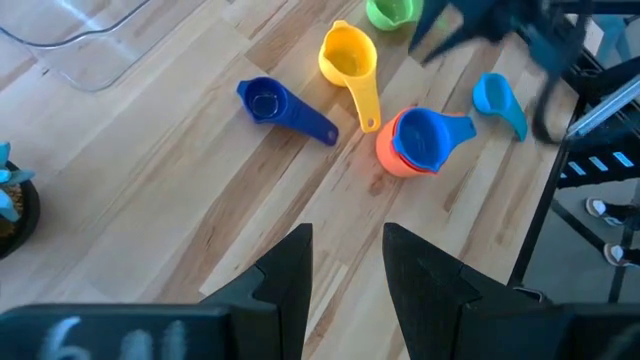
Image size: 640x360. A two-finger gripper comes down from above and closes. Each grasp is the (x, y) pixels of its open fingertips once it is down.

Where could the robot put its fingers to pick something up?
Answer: [[271, 142], [299, 91]]

